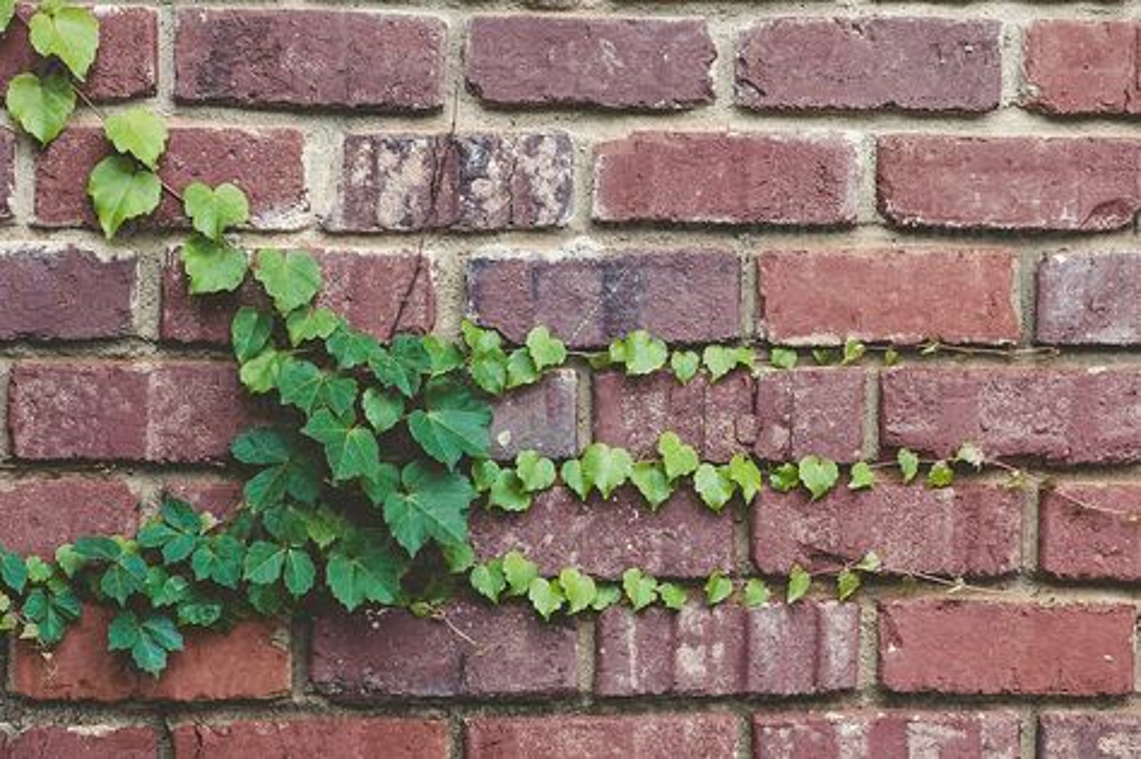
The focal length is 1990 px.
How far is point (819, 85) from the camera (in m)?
1.47
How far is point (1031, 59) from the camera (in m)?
1.47
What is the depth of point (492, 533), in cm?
147.1
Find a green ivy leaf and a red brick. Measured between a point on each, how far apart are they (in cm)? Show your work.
Green ivy leaf: at (121, 191), depth: about 144.3 cm
Red brick: at (610, 295), depth: about 146.8 cm
Difference in the image plane: about 36.3 cm
Depth difference = 146.8 - 144.3 = 2.5 cm
Distance = sqrt(difference in the image plane^2 + depth difference^2) = sqrt(36.3^2 + 2.5^2) = 36.4 cm
